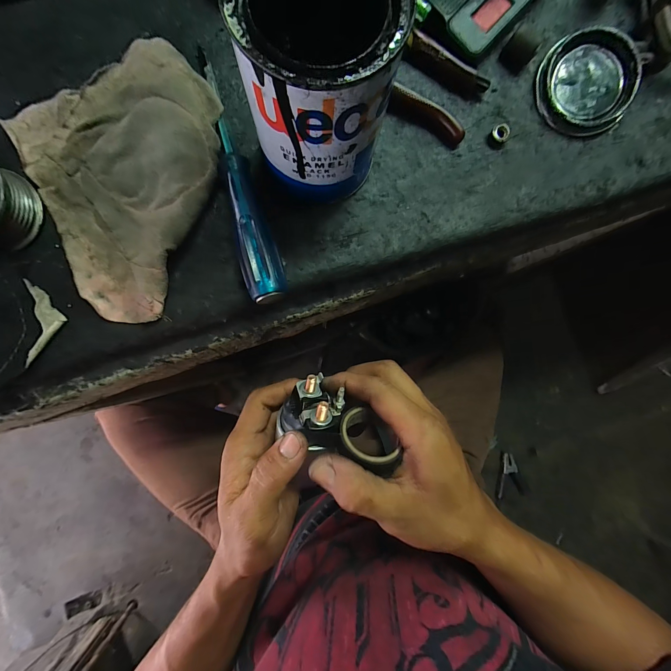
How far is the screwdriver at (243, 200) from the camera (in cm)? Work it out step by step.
Opposite edges: (203, 66), (280, 297)
True span across the view: about 17.0 cm
Apparent span = sqrt((280 - 203)^2 + (297 - 66)^2) = 243 px
Focal length: about 300 px
Distance from the camera = focal length * true span / apparent span = 300 * 17.0 / 243 = 21.0 cm
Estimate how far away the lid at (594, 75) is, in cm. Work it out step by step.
Opposite edges: (590, 27), (590, 138)
True span across the view: about 8.6 cm
Apparent span = 138 - 27 = 111 px
Distance from the camera = focal length * true span / apparent span = 300 * 8.6 / 111 = 23.2 cm
